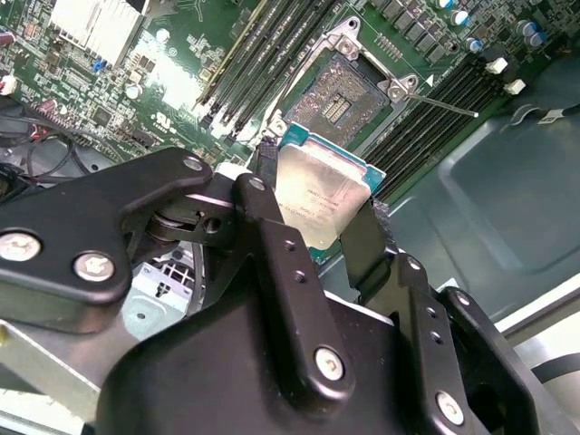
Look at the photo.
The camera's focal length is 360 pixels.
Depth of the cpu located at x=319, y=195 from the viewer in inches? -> That's 6 inches.
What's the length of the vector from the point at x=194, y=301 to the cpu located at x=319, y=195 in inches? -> That's roughly 6 inches.
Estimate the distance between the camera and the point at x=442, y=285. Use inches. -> 8 inches.
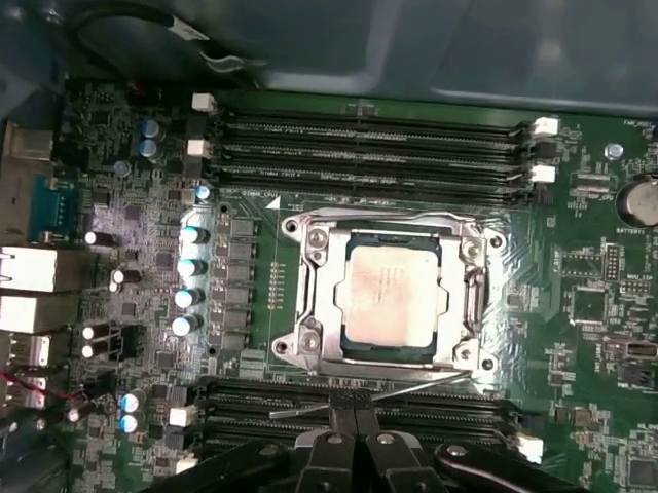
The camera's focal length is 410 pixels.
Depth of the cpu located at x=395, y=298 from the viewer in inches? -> That's 7 inches.
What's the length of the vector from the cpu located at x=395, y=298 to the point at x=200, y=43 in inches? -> That's roughly 5 inches.
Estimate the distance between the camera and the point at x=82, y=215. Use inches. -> 7 inches.
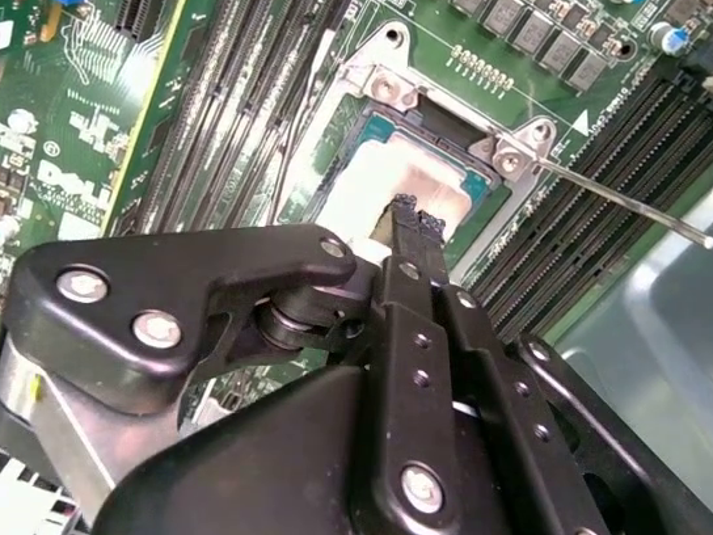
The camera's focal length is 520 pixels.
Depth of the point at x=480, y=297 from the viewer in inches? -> That's 8 inches.
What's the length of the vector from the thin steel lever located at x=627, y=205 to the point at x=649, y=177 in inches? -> That's roughly 2 inches.
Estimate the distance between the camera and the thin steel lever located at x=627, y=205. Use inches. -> 5 inches.
